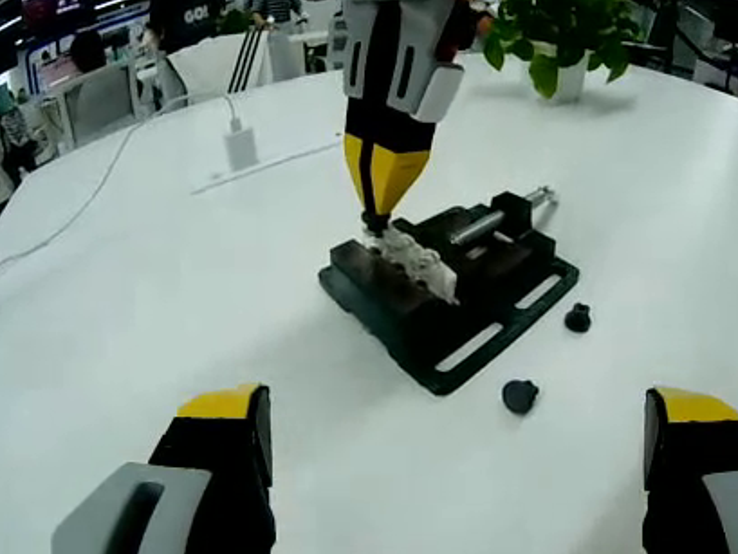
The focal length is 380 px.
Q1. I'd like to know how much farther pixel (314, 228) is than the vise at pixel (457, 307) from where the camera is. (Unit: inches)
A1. 5.0 inches

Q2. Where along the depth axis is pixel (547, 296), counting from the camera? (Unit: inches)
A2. 9.5 inches

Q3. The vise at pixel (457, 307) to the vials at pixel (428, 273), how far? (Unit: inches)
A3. 1.1 inches

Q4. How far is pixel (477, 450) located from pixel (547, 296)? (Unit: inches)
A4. 4.8 inches

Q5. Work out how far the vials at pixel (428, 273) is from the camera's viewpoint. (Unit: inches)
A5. 8.4 inches

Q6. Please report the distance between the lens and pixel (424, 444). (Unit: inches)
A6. 7.1 inches

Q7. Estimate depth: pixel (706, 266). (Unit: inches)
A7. 9.5 inches

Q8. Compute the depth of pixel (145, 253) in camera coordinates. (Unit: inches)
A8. 13.6 inches

